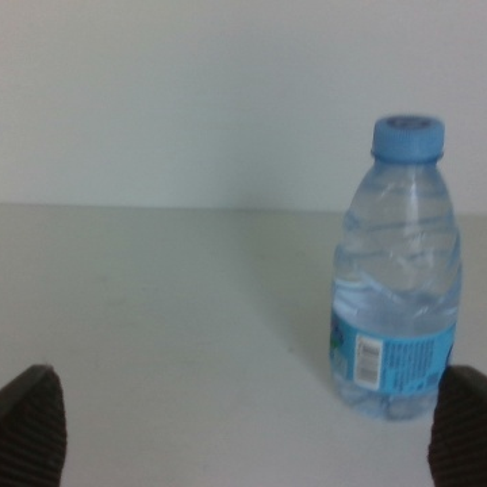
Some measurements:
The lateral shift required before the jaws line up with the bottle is 0.077 m to the right.
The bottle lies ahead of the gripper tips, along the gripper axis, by 0.167 m.
